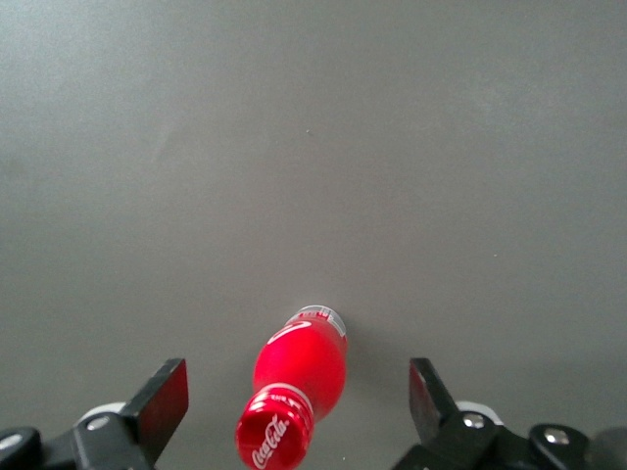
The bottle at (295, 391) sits 12mm from the gripper's fingertips.
